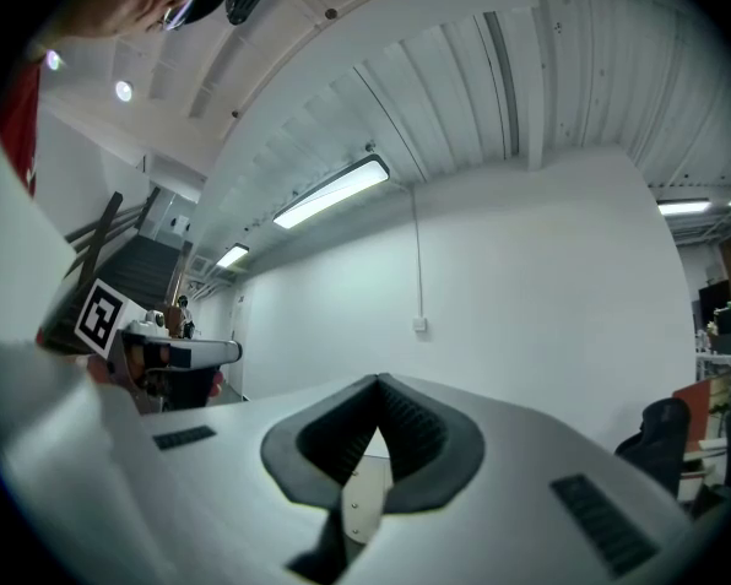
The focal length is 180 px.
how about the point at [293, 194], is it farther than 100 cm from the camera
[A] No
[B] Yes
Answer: B
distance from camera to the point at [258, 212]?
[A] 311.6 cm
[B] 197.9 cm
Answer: B
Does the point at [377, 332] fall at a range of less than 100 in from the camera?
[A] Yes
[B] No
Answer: A
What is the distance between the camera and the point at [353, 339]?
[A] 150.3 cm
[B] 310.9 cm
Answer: A
